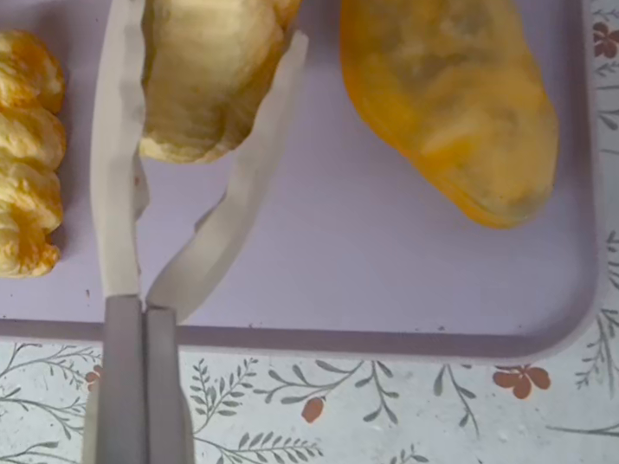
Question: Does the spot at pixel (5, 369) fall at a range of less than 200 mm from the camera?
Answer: No.

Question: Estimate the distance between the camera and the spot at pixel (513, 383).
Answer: It's about 258 mm away.

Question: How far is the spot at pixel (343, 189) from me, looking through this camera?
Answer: I'd say 270 mm.

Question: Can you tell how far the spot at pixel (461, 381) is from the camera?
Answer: It's 259 mm away.

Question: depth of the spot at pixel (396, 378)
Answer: Approximately 261 mm.

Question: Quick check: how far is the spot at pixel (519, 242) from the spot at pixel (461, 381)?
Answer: I'd say 56 mm.

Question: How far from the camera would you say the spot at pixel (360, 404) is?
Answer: It's about 260 mm away.

